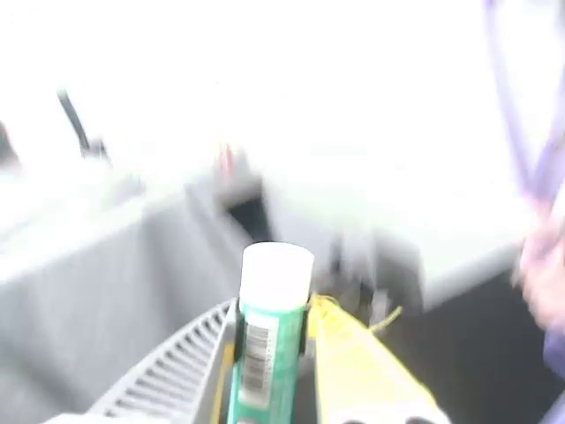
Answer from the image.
Please tell me the depth of point (387, 340) as seen from the camera. (in cm) Answer: 46.8 cm.
If I'm looking through this camera, how far away is point (76, 374), in cm? Answer: 52.1 cm.
